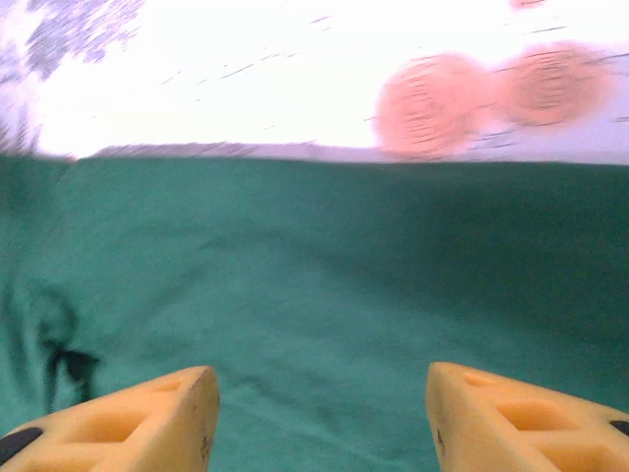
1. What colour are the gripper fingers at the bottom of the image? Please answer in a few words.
Yellowish orange.
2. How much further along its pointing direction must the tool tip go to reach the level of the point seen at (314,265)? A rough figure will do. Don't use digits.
seven centimetres
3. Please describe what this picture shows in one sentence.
A slightly blurred view from a gripper's camera shows two gripper fingers above a dark green piece of fabric, which lies beside a bright white area with pinkish round shapes.
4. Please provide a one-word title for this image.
Fabric
